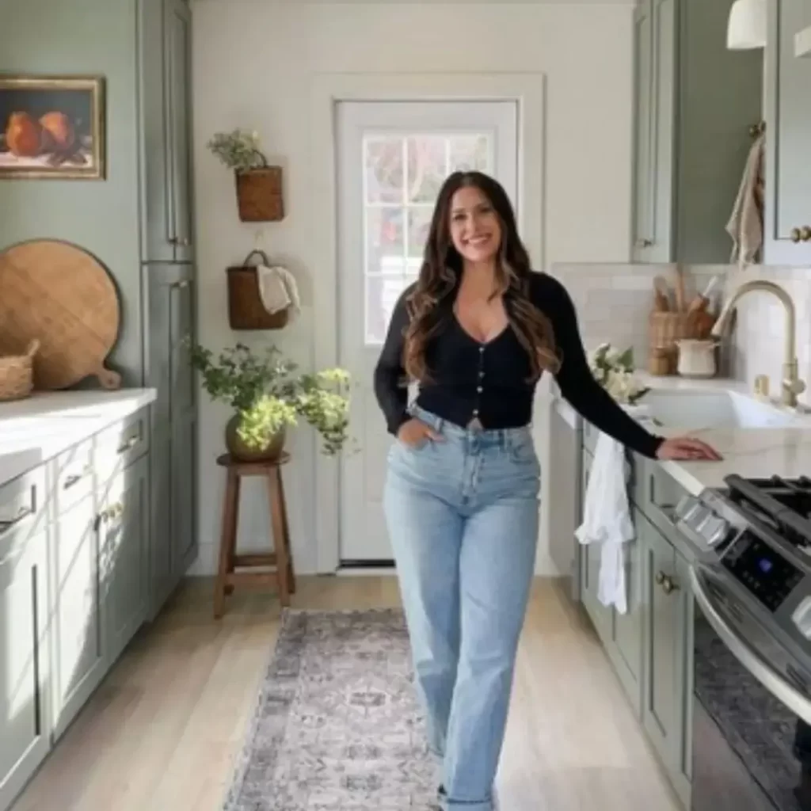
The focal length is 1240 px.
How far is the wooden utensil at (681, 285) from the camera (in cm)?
478.9
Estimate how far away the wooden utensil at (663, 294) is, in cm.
479.7
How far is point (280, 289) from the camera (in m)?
4.688
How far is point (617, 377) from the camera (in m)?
3.956
